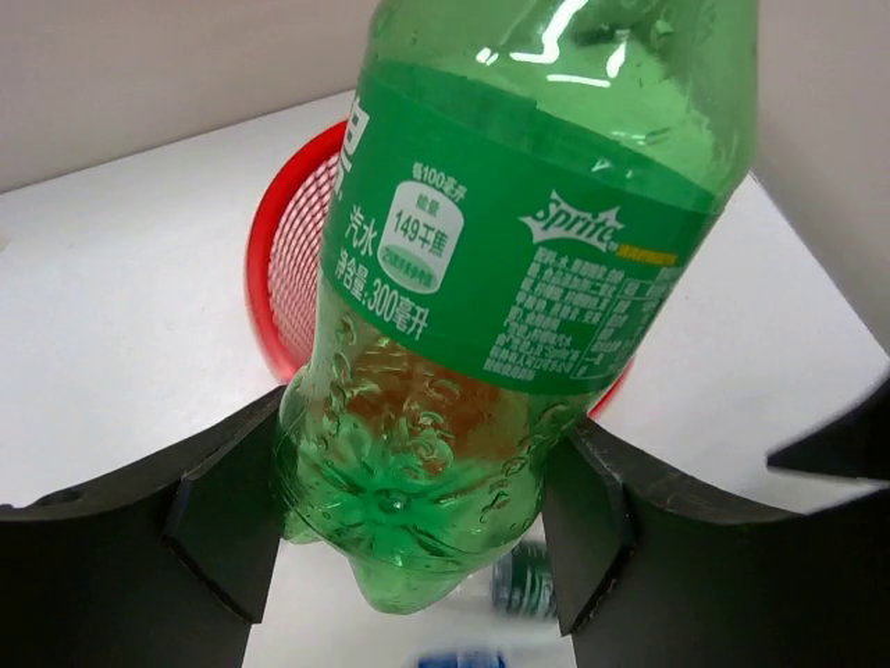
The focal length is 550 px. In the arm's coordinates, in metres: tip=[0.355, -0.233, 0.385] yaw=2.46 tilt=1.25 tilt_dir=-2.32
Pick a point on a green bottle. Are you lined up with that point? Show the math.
Green bottle: at (545, 153)
Spot straight below the gripper: (414, 400)
Gap right in the picture ≈ 0.005 m
Gap up in the picture ≈ 0.010 m
Picture right, in the arm's axes = (cos(yaw), sin(yaw)) = (cos(2.46), sin(2.46)) = (-0.777, 0.630)
Picture up, in the arm's axes = (-sin(yaw), cos(yaw)) = (-0.630, -0.777)
Move = gap right × picture right + gap up × picture up = 0.005 × (-0.777, 0.630) + 0.010 × (-0.630, -0.777) = (-0.010, -0.005) m
Target = tip + move = (0.355, -0.233) + (-0.010, -0.005) = (0.345, -0.238) m
Length of the move = √((-0.010)² + (-0.005)²) = 0.011 m
Lined up (within 0.02 m)? 0.011 < 0.02, so yes
